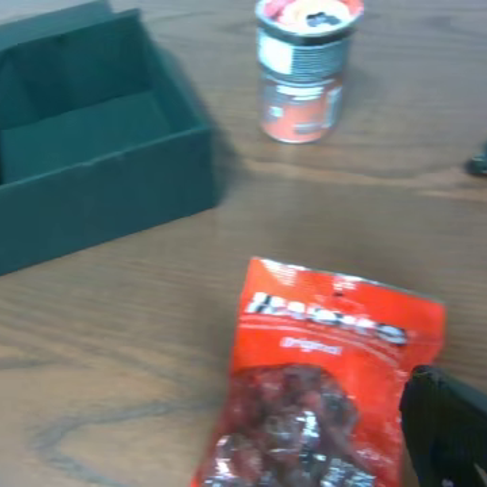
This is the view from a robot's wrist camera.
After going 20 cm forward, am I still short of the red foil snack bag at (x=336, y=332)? No
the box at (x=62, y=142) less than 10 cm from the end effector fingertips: No
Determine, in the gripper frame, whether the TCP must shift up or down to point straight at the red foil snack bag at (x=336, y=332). Down
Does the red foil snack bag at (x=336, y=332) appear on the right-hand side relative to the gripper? Yes
